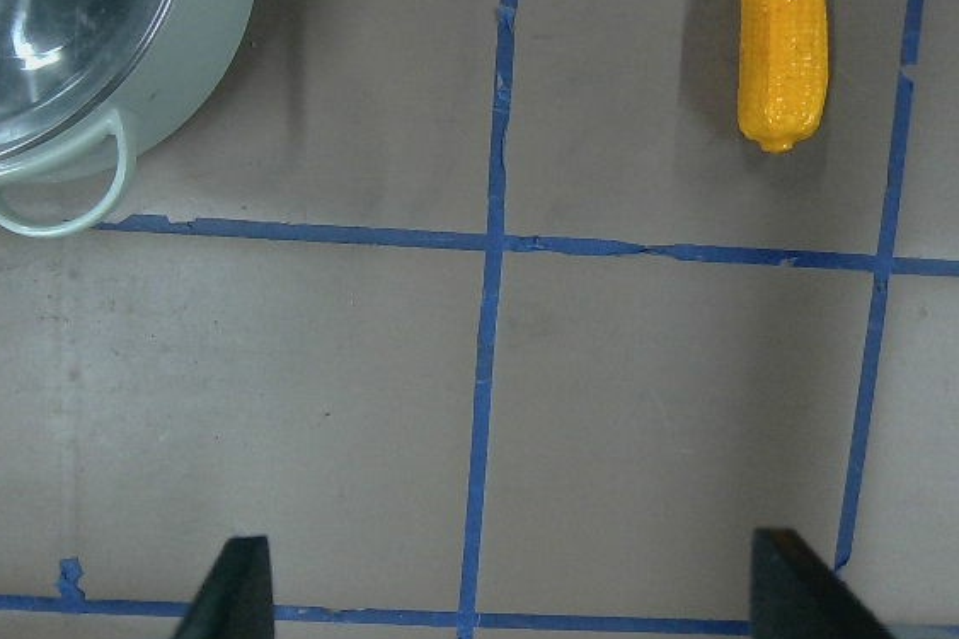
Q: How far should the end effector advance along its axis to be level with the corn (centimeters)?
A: 26.6 cm.
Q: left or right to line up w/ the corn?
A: Right.
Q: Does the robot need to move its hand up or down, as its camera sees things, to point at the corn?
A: Up.
